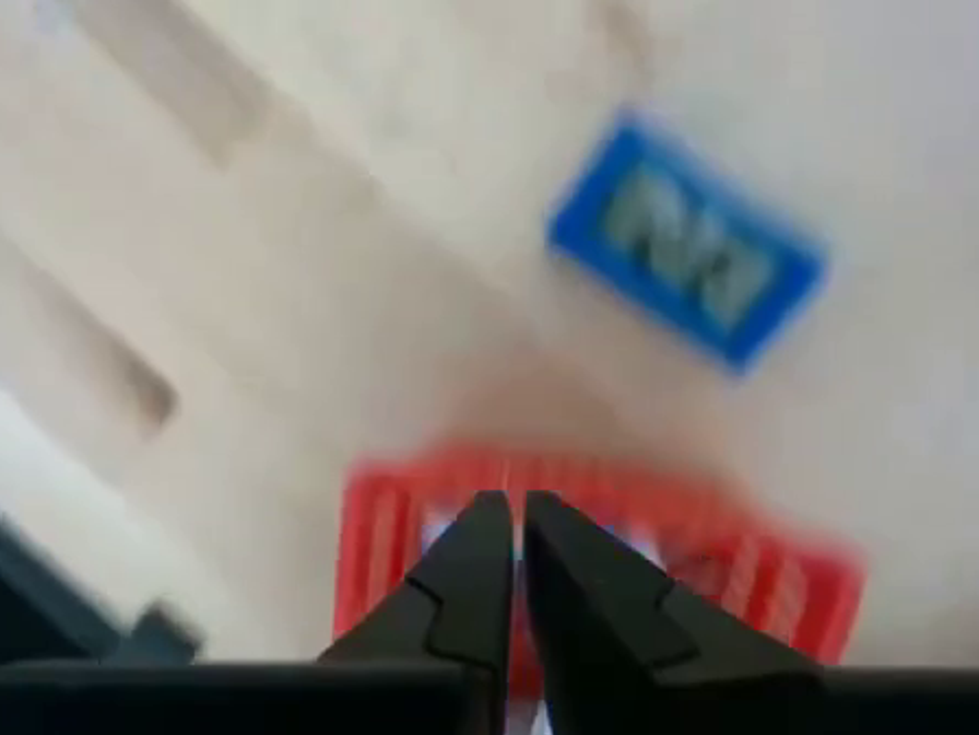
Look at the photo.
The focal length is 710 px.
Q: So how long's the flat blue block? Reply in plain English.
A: The longest measurement of the flat blue block is around 2.5 in.
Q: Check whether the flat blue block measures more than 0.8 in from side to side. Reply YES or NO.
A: YES
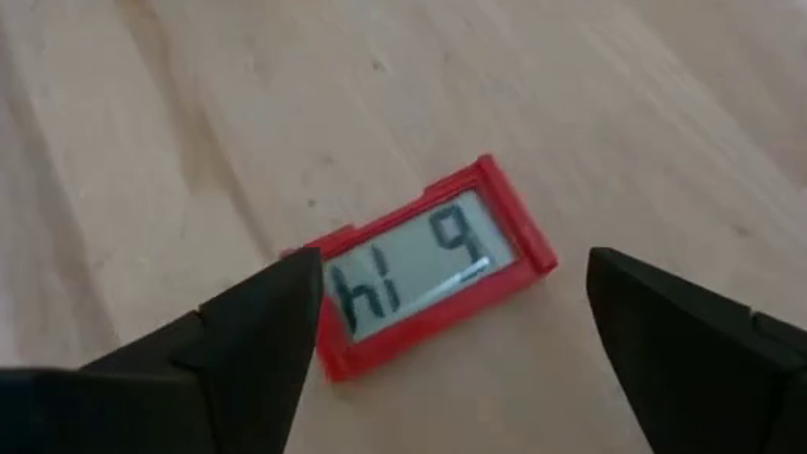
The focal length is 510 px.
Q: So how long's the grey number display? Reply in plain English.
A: The longest measurement of the grey number display is around 1.8 in.
